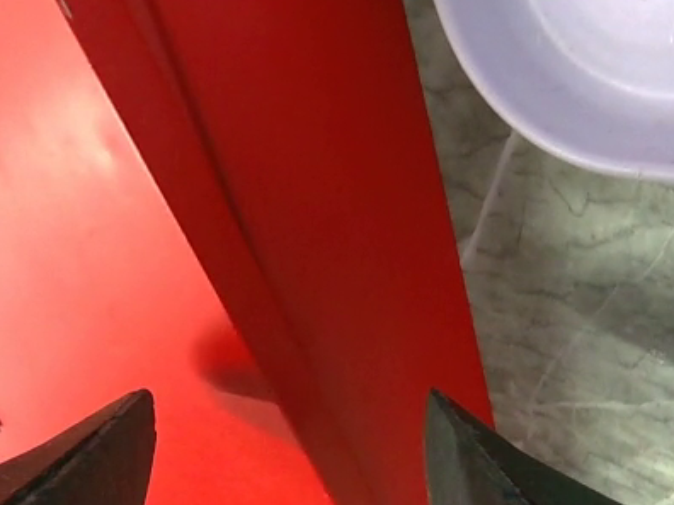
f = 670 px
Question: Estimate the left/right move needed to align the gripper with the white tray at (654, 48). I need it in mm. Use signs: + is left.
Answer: -59

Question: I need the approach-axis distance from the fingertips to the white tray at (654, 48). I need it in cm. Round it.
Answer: 2

